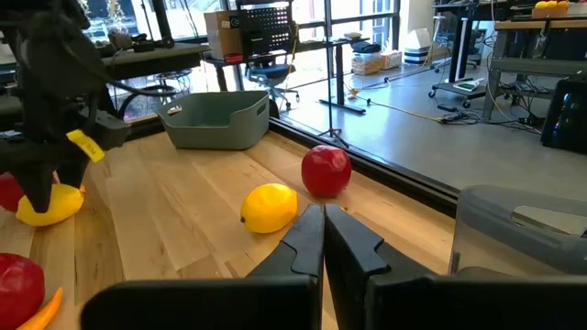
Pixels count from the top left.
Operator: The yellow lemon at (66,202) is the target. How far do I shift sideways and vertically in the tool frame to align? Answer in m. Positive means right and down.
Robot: [-0.320, 0.127]
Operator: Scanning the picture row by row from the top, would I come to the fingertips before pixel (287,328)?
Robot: yes
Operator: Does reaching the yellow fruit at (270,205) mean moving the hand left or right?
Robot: left
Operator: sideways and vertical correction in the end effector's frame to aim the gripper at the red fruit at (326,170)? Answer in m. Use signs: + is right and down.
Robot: [0.023, 0.079]
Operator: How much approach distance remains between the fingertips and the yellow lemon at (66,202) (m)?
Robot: 0.250
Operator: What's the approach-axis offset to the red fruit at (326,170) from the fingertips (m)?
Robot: 0.246
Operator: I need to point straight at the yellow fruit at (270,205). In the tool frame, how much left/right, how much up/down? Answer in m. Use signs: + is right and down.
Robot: [-0.042, 0.097]
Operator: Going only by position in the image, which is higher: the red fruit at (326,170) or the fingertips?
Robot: the red fruit at (326,170)
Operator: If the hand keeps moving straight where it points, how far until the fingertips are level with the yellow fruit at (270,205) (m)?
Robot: 0.186
